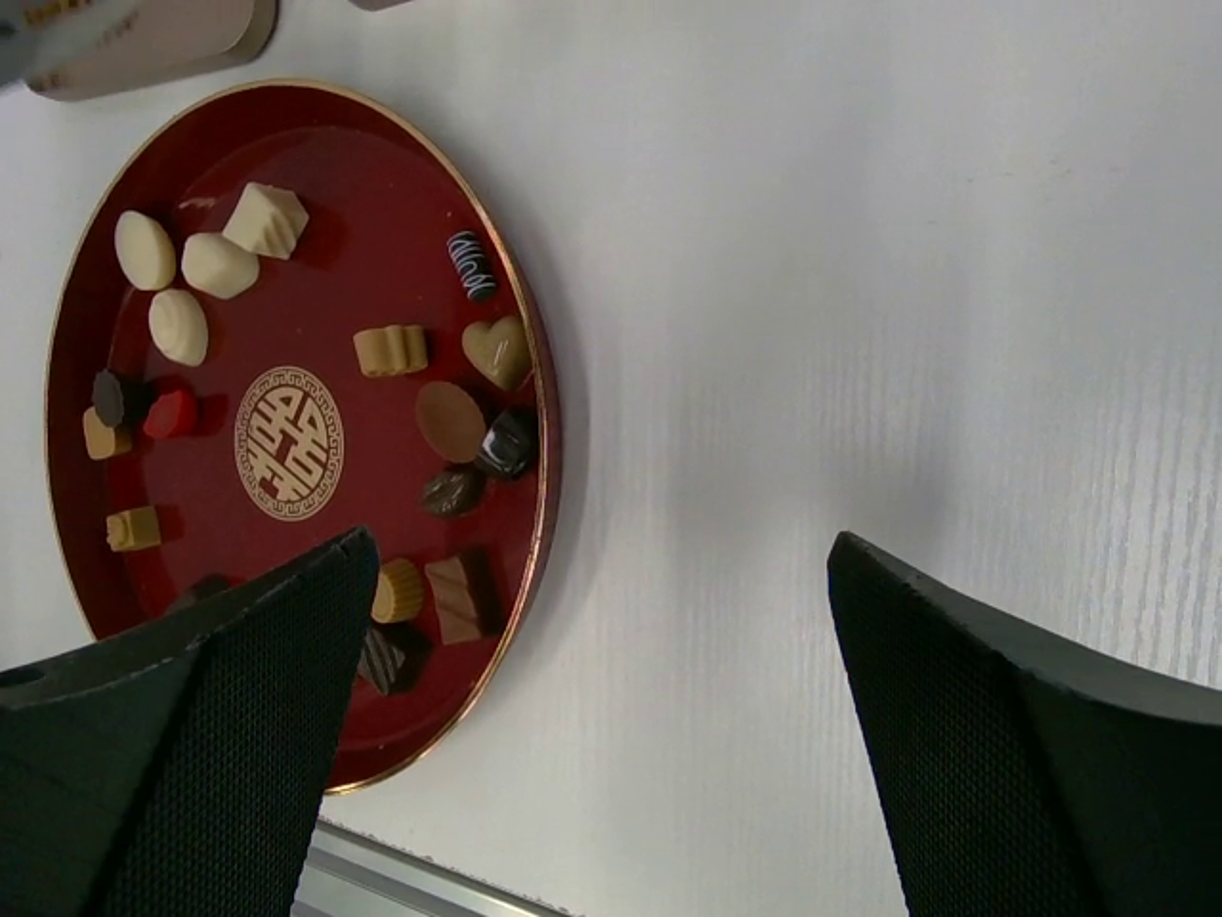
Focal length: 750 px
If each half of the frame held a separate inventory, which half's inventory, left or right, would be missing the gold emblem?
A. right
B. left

A.

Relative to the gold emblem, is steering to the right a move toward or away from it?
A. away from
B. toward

A.

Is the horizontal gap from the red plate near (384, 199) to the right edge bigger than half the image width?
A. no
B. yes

B.

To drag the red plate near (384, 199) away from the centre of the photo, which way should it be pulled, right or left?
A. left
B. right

A.

